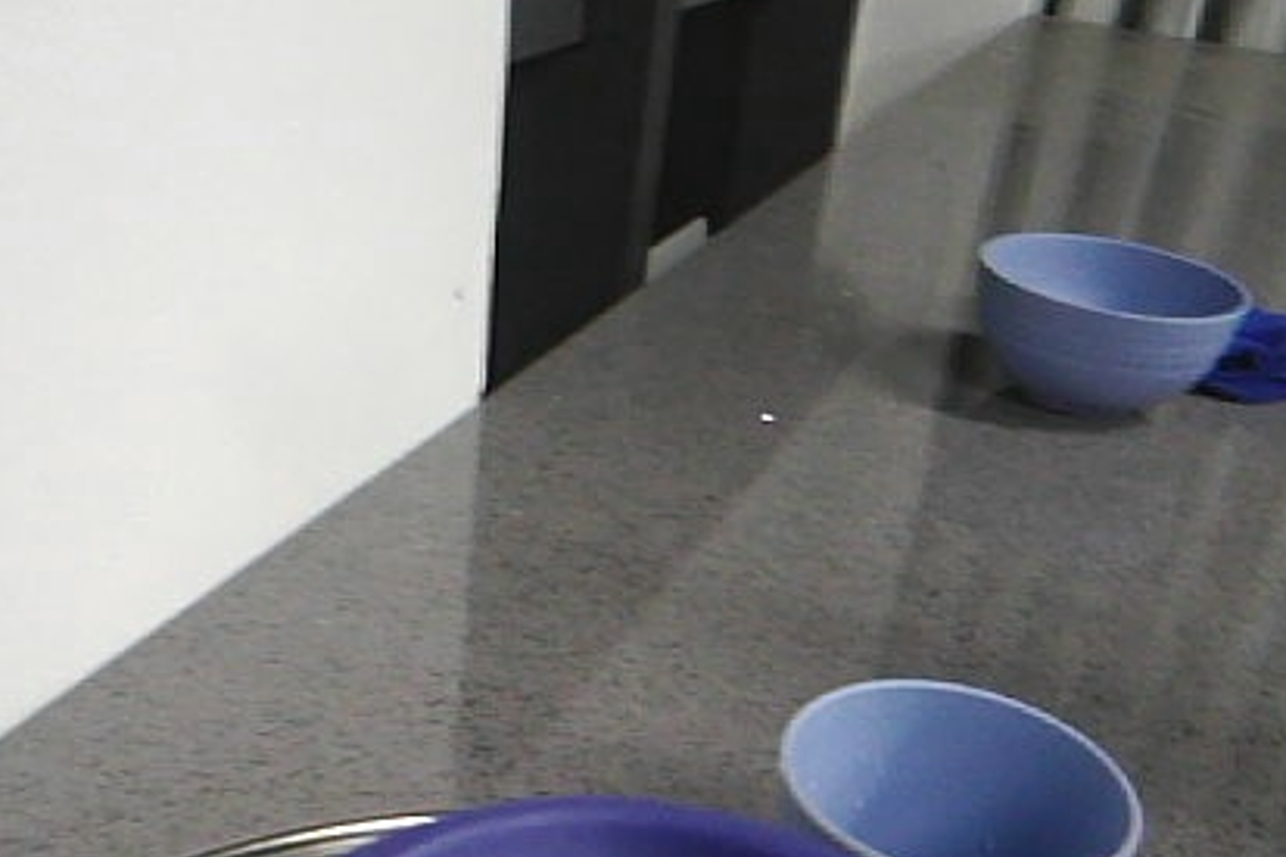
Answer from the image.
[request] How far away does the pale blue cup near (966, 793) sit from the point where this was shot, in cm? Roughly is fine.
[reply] It's 40cm away.
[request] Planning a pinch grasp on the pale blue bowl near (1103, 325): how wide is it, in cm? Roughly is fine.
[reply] Somewhere near 13cm.
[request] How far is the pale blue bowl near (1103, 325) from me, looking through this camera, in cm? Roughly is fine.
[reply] It's roughly 80cm from the lens.
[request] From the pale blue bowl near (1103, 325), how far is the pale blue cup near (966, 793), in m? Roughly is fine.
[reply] Somewhere around 0.47m.
